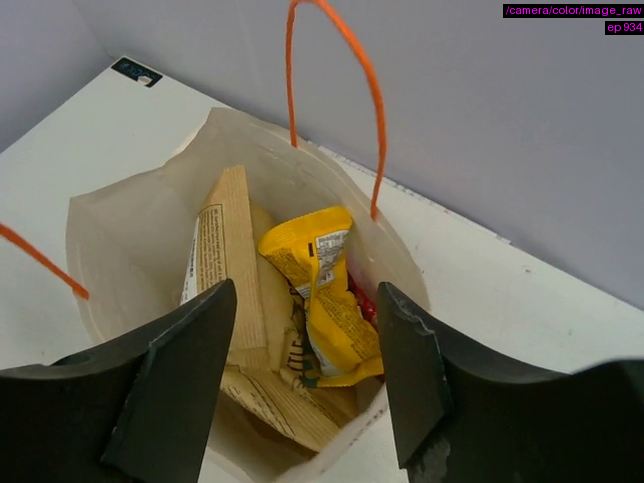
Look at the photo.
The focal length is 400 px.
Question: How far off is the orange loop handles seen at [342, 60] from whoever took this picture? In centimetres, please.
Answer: Approx. 43.5 centimetres

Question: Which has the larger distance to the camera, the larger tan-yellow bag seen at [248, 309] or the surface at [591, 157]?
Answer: The surface at [591, 157]

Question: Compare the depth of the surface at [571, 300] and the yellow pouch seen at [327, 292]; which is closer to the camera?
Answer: The yellow pouch seen at [327, 292]

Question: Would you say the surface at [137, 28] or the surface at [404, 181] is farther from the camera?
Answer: The surface at [137, 28]

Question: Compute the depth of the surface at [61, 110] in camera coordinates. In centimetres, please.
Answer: Approx. 67.9 centimetres

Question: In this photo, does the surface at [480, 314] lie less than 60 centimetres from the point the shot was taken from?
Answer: Yes

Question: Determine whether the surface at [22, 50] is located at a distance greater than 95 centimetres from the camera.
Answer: No

